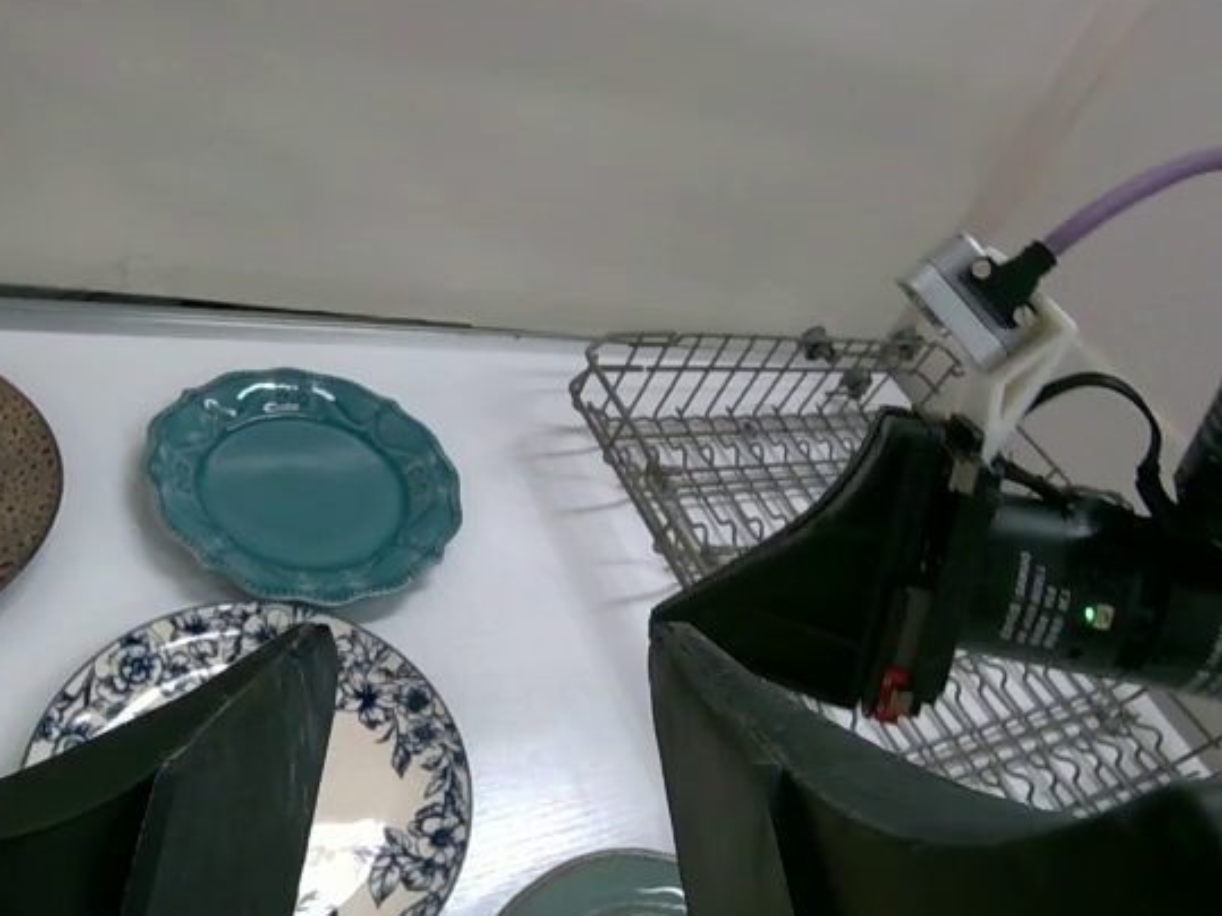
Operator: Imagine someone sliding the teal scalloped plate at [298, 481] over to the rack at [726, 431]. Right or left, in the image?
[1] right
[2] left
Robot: 1
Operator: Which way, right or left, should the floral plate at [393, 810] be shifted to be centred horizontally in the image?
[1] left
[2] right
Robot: 2
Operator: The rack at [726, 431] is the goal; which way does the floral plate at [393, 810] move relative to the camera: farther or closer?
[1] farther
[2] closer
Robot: 1
